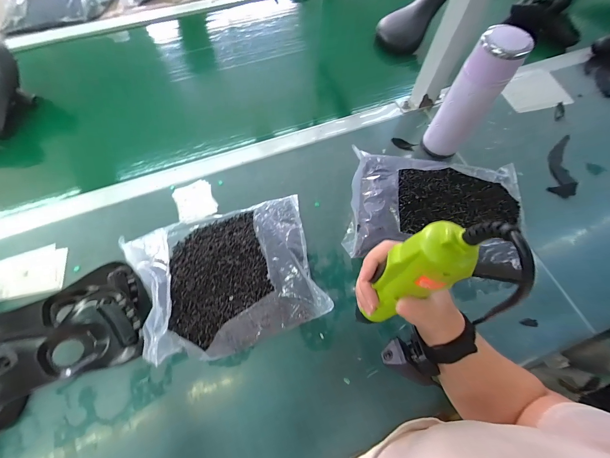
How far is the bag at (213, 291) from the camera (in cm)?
42.4
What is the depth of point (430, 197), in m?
0.467
